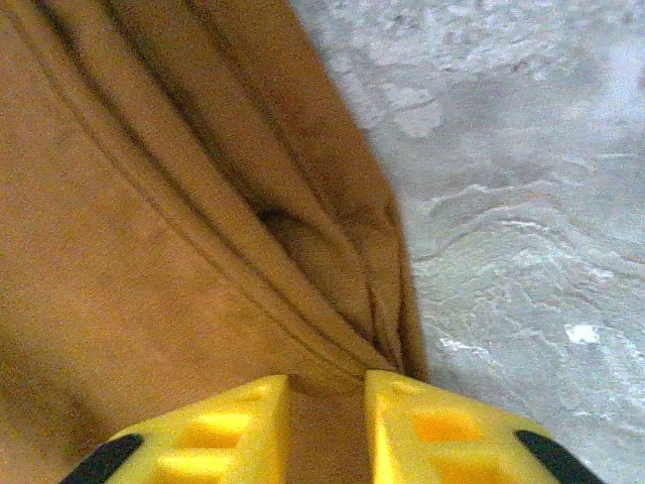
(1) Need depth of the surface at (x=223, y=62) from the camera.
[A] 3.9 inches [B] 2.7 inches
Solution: A
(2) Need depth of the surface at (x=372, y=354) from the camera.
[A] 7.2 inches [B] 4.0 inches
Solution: B
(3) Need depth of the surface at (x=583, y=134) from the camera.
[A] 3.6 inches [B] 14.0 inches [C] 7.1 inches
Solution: A
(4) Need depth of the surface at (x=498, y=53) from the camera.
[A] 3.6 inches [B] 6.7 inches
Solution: A
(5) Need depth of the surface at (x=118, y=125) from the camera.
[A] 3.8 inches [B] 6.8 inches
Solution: A
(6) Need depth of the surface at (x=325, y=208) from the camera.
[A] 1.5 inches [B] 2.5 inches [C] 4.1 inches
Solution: C
